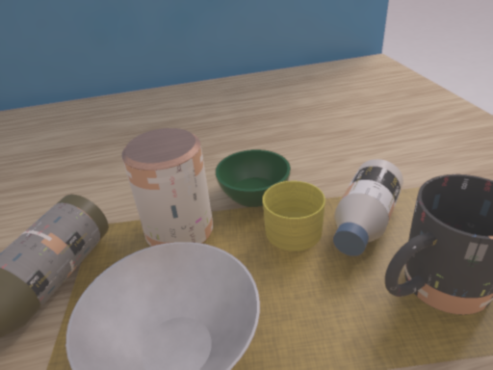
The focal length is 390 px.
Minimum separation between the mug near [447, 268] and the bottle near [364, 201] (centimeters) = 2.6 cm
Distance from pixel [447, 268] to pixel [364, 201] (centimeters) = 9.6 cm
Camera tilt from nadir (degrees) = 55°
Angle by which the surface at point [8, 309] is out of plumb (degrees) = 19°
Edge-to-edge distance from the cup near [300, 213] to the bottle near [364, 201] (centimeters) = 1.0 cm
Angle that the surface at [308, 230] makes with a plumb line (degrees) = 2°
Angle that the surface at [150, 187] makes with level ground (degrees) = 90°
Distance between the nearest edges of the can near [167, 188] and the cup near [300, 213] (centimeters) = 5.6 cm
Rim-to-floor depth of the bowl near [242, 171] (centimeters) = 3.1 cm
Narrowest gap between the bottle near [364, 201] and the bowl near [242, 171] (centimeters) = 6.5 cm
